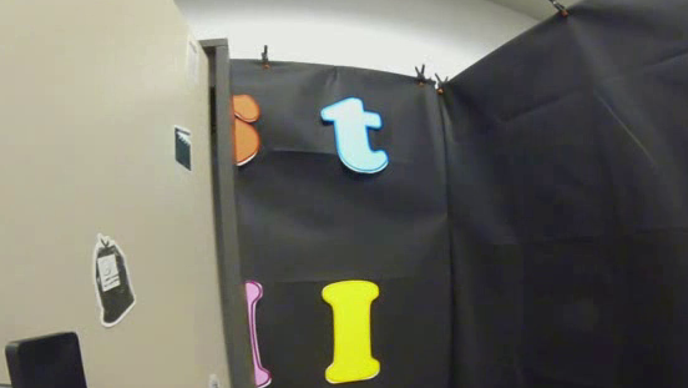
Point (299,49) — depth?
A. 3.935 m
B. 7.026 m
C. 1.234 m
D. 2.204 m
C

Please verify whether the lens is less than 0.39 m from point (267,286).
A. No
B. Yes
A

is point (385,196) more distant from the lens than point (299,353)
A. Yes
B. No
A

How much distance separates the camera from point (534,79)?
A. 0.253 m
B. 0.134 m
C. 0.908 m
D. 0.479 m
C

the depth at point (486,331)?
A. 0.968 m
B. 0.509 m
A

